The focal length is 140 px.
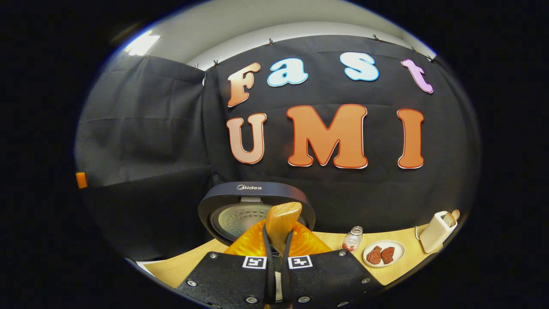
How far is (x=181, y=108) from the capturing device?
72.7 cm

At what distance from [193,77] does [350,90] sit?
113.2cm

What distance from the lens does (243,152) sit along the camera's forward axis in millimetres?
800

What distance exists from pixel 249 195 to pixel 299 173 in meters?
0.48

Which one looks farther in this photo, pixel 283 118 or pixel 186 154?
pixel 186 154

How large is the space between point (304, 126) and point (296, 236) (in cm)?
56.1

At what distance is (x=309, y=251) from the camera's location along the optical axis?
0.246ft

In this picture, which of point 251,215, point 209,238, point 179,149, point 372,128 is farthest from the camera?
point 209,238

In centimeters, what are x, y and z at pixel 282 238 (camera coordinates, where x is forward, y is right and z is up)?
(10.4, 0.5, -8.3)

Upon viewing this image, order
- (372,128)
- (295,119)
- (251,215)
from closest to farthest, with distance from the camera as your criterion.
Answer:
(251,215)
(372,128)
(295,119)

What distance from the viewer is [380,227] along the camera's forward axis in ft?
1.50

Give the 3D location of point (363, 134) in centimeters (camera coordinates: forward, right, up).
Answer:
(48.7, 36.8, 11.0)

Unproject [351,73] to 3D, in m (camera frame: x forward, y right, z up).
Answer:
(0.462, 0.358, 0.458)

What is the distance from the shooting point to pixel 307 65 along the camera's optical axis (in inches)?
21.77

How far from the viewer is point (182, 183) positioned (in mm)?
712

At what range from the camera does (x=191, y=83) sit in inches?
30.59

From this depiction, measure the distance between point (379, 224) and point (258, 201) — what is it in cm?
68.5

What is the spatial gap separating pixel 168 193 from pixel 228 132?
608 mm

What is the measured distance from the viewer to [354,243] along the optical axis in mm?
294

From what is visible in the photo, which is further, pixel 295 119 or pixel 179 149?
pixel 179 149

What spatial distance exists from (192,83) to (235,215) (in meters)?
1.15

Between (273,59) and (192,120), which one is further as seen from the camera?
(192,120)

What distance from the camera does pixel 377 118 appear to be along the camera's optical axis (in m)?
0.45
